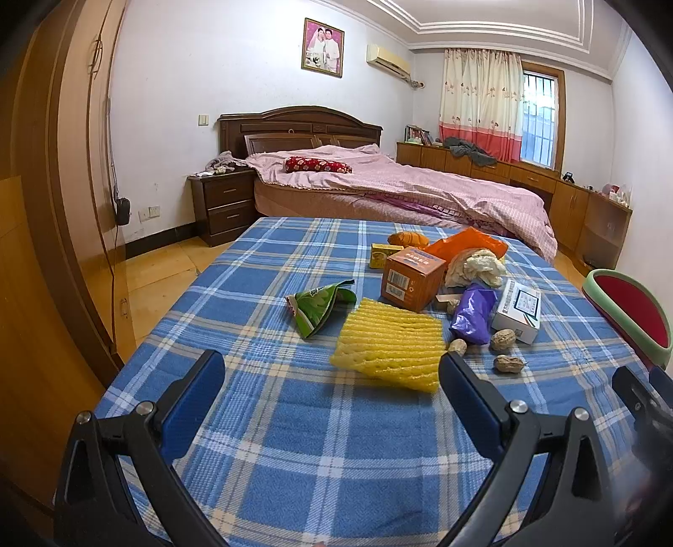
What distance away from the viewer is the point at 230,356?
18.2 cm

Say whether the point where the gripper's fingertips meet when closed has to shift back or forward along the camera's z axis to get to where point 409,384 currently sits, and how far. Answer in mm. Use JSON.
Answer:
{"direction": "forward", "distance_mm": 20}

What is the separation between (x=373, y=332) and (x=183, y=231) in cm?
209.3

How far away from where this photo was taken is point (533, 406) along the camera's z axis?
0.13 m

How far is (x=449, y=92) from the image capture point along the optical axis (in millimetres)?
2693

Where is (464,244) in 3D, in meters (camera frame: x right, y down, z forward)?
(0.145, -0.038, 0.259)

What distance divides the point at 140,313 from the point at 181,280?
1.137 feet

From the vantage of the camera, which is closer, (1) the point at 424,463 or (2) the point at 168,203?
(1) the point at 424,463

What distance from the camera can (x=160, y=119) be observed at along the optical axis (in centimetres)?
130.8

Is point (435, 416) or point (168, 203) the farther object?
point (168, 203)

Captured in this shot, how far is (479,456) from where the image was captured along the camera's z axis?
10.8cm

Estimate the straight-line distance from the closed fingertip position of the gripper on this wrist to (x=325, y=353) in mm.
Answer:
65

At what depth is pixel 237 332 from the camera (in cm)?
20.6

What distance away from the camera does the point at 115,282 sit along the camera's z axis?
679mm

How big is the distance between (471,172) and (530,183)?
31.12 inches

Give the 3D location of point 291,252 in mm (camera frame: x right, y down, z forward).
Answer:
(-58, -35, 349)

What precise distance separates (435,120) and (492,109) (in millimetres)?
942

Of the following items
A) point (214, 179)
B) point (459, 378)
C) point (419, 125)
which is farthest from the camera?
point (419, 125)

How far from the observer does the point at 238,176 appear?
1.63 metres

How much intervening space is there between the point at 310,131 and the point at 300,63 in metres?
0.76

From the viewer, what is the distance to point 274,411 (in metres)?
0.14

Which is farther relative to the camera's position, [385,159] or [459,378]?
[385,159]

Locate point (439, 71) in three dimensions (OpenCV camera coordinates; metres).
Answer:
(1.565, -3.058, 2.670)

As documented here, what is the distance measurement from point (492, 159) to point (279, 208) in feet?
8.71

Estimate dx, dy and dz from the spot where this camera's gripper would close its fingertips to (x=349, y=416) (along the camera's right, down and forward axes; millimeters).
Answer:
(10, 49, 12)

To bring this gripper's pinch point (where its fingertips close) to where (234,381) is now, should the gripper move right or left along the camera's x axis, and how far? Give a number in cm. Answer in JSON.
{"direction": "left", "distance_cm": 6.9}

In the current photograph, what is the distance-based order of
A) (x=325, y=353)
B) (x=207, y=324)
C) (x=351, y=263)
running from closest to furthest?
(x=325, y=353) → (x=207, y=324) → (x=351, y=263)
